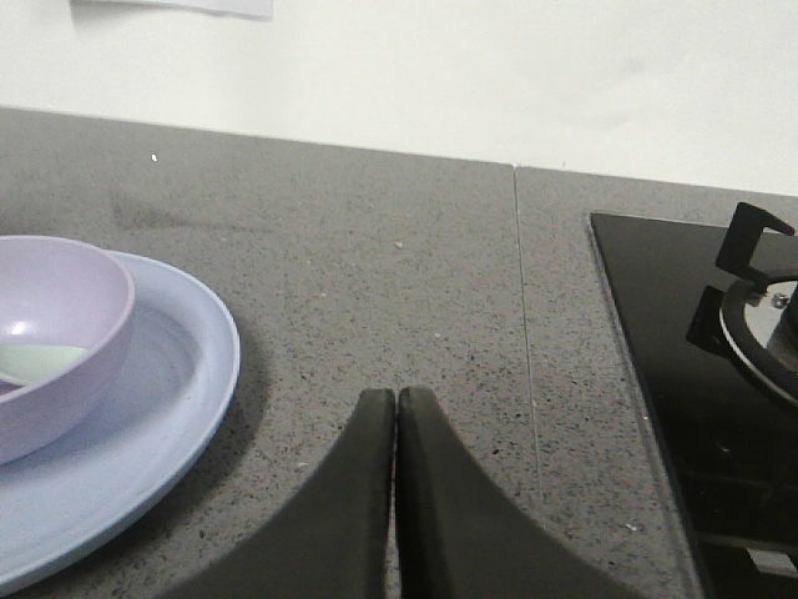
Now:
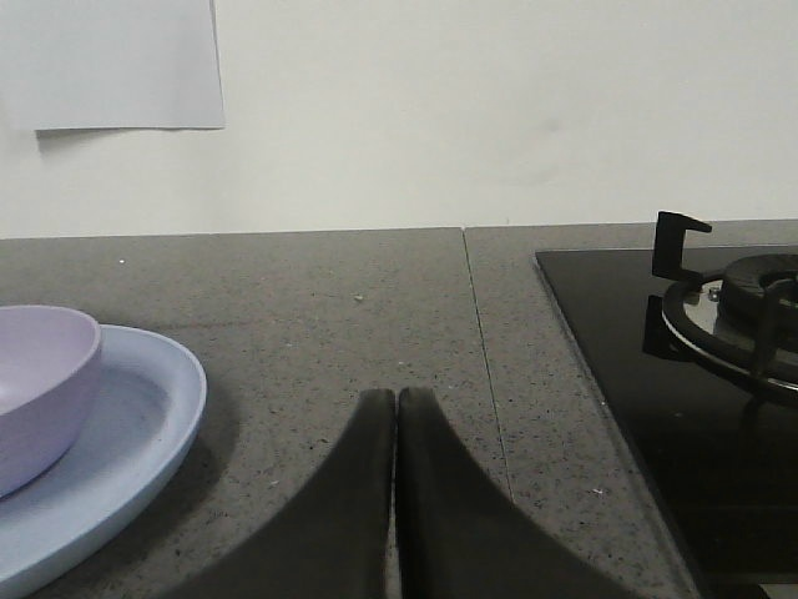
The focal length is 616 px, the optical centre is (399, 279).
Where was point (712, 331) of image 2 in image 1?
[767, 344]
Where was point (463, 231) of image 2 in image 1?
[514, 170]
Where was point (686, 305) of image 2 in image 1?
[746, 306]
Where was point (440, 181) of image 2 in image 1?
[499, 113]
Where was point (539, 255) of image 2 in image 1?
[594, 216]
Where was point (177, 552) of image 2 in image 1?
[201, 534]
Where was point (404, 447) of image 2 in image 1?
on the gripper
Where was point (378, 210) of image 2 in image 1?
[427, 135]
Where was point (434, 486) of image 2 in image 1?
on the gripper
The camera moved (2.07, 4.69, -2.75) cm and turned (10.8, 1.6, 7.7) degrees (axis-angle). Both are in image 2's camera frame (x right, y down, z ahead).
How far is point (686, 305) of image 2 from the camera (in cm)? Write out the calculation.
In image 1: (746, 306)
Lens distortion: small
With the camera's turn undone = (746, 306) rotated by (-10.8, -1.6, -7.7) degrees = (738, 377)
Parallax in y = 377 − 305 = 72 px
Pixels from centre = 377 − 279 = 98 px
Depth = (focal length × move down − pixels from centre × move ahead) / parallax = (616 × 4.69 − 98 × (-2.75)) / 72 = (2889.04 − (-269.5)) / 72 = 3158.54 / 72 = 43.9 cm
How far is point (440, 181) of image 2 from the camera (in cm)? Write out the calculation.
In image 1: (499, 113)
Lens distortion: small
With the camera's turn undone = (499, 113) rotated by (-10.8, -1.6, -7.7) degrees = (464, 223)
Parallax in y = 223 − 181 = 42 px
Pixels from centre = 223 − 279 = -56 px
Depth = (focal length × move down − pixels from centre × move ahead) / parallax = (616 × 4.69 − (-56) × (-2.75)) / 42 = (2889.04 − 154) / 42 = 2735.04 / 42 = 65.1 cm
